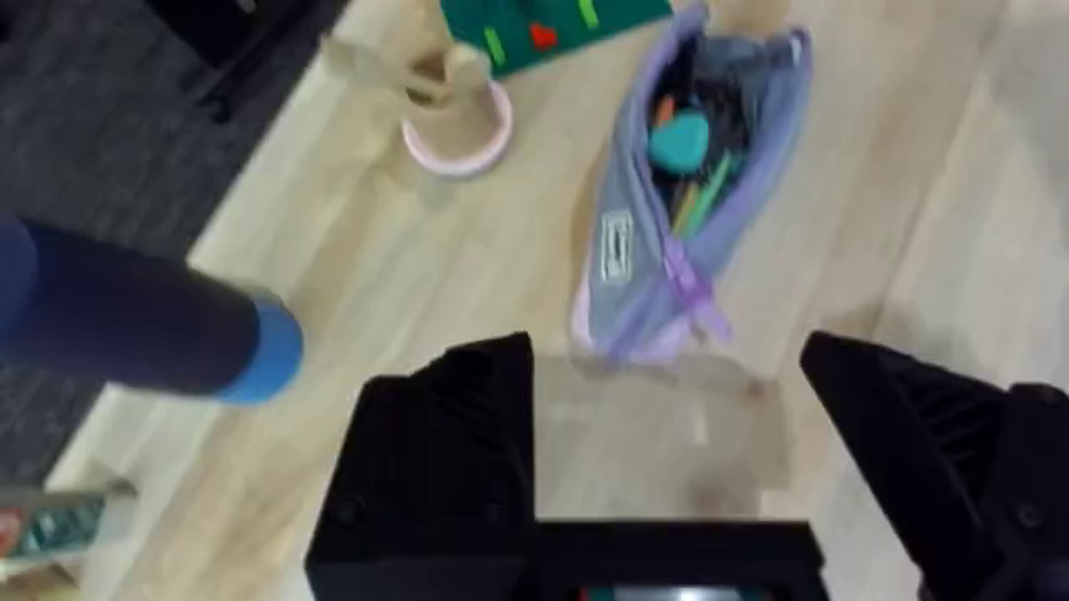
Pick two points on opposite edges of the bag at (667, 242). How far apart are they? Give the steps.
Real size ≈ 21.8 cm
Endpoints: (629, 360), (736, 36)
Apparent size = √((736 − 629)² + (360 − 36)²) = 341 px
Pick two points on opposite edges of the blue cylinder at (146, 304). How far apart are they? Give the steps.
Real size ≈ 6.4 cm
Endpoints: (126, 384), (158, 259)
Apparent size = √((158 − 126)² + (384 − 259)²) = 129 px
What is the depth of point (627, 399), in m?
0.390
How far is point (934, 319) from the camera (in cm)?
38.3
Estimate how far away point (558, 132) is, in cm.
44.0
